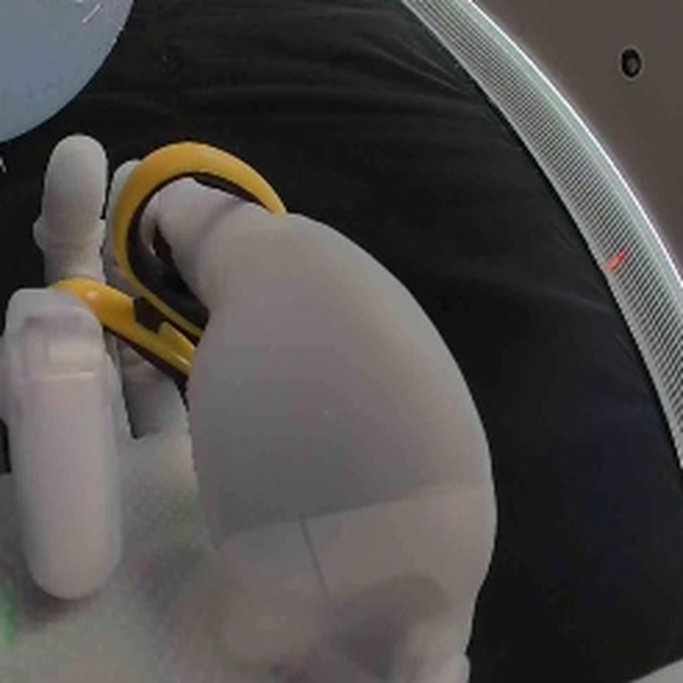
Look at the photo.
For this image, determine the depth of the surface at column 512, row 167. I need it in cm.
134.7 centimeters
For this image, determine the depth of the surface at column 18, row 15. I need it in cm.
6.6 centimeters
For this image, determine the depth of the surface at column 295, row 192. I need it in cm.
85.4 centimeters
